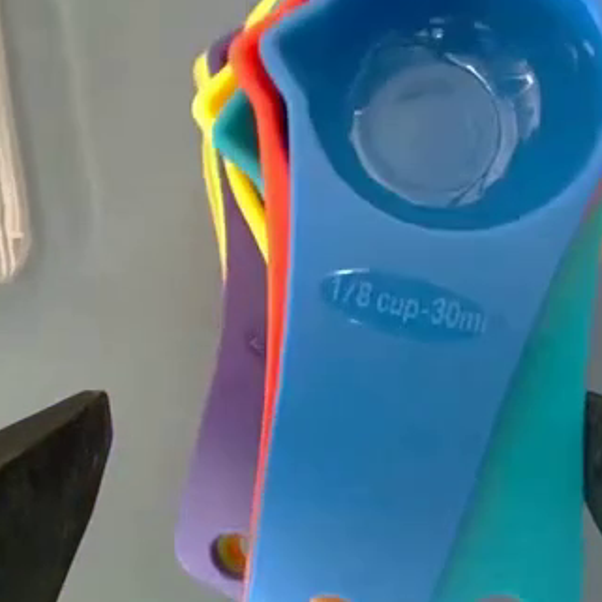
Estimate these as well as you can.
The gap from the gripper tips to the small blue cup near x=439, y=139 is around 50 mm.
